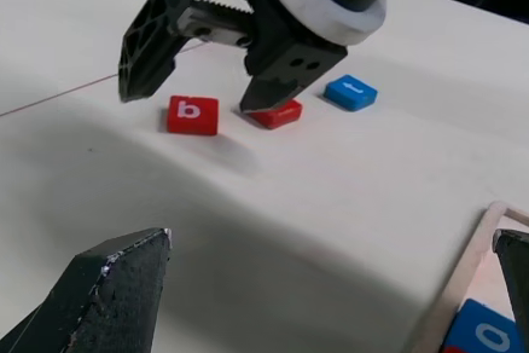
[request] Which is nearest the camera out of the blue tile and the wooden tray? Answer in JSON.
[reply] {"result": "wooden tray"}
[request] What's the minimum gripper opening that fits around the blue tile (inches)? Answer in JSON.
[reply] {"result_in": 1.4}
